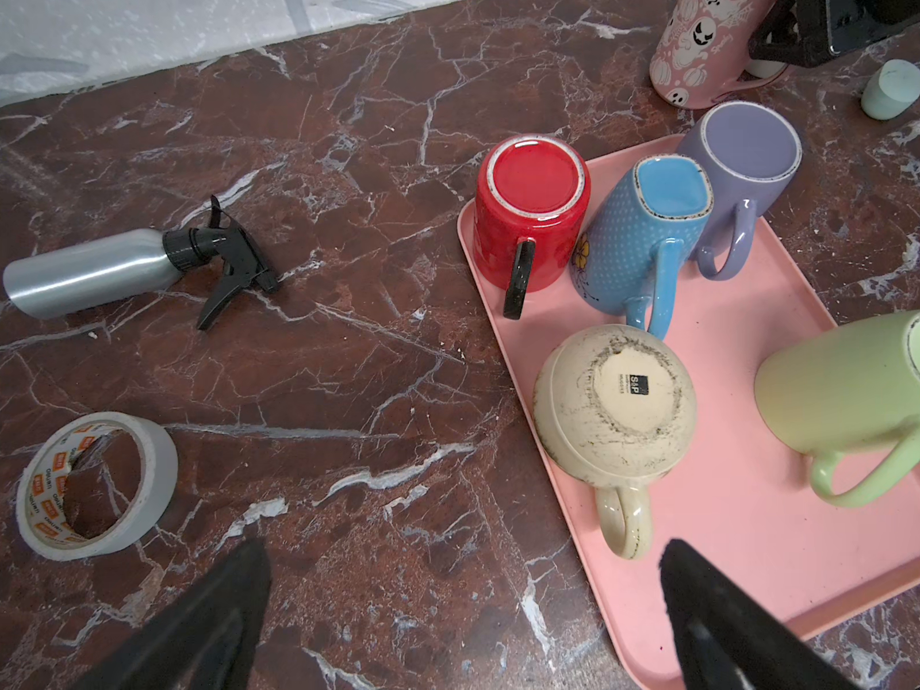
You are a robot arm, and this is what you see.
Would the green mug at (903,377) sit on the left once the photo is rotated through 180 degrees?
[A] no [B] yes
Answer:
B
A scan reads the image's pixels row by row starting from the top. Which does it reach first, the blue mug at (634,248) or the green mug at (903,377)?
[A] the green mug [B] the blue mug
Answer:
B
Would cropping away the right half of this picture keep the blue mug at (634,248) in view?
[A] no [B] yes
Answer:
A
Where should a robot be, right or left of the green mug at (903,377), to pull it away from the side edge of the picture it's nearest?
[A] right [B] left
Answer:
B
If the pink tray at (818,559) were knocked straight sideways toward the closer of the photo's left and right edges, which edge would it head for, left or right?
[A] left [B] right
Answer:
B
